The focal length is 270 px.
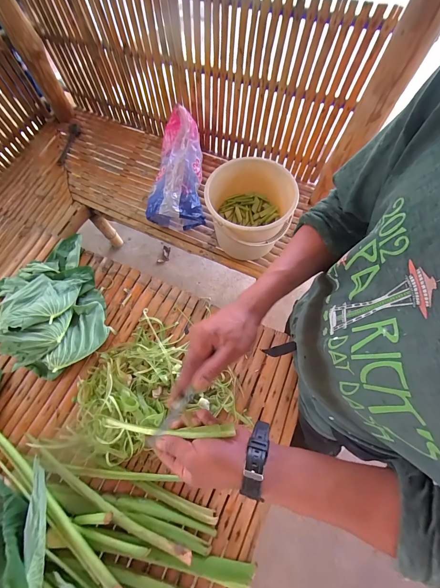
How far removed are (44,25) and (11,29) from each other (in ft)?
0.43

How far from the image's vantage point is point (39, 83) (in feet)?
4.12

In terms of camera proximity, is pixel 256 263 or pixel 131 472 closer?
pixel 131 472

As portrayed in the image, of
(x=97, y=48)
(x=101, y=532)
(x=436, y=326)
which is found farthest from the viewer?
(x=97, y=48)

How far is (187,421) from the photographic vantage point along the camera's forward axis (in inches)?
14.79

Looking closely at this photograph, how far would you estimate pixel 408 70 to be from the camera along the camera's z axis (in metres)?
0.69

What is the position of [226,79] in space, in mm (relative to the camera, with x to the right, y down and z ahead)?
(23, -835, 1027)

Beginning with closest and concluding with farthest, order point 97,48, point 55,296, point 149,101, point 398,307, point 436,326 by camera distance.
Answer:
1. point 436,326
2. point 398,307
3. point 55,296
4. point 97,48
5. point 149,101

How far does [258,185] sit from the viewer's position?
3.586 ft

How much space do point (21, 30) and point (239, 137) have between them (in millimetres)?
1026

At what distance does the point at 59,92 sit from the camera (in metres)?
1.33

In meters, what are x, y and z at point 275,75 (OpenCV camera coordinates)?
(0.197, -0.777, 0.948)

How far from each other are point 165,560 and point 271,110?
1.38 meters

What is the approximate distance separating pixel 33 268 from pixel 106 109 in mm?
1141

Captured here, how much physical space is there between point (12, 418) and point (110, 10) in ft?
4.52

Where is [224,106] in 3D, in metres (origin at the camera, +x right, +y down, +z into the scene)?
(0.018, -0.823, 1.163)

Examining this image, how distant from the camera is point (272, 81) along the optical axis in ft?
3.17

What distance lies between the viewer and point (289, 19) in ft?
2.61

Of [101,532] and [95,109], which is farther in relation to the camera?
[95,109]

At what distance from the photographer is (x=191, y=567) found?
1.722ft

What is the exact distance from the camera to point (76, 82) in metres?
1.30

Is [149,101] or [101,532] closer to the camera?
[101,532]

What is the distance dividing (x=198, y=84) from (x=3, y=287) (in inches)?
40.34
